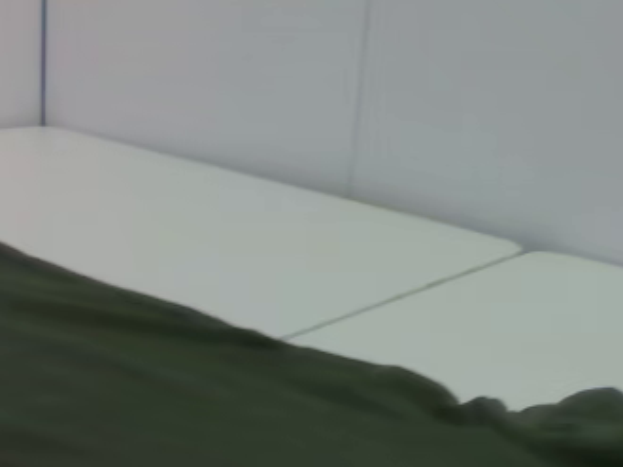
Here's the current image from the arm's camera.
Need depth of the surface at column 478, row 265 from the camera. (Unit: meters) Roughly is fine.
0.89
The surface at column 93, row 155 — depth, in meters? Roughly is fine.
1.12
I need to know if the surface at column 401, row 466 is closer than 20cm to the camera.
Nope.
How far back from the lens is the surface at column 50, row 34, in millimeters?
1215
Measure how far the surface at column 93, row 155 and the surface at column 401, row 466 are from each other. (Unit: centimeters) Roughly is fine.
67
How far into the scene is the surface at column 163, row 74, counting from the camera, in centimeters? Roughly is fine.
115
